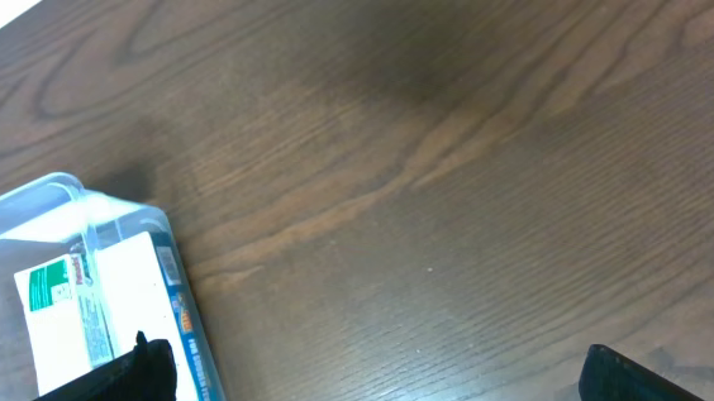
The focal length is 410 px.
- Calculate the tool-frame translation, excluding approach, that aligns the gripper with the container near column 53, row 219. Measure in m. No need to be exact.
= left: 0.26, down: 0.06
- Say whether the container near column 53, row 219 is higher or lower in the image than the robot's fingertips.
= higher
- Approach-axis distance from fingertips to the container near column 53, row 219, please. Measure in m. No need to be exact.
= 0.23
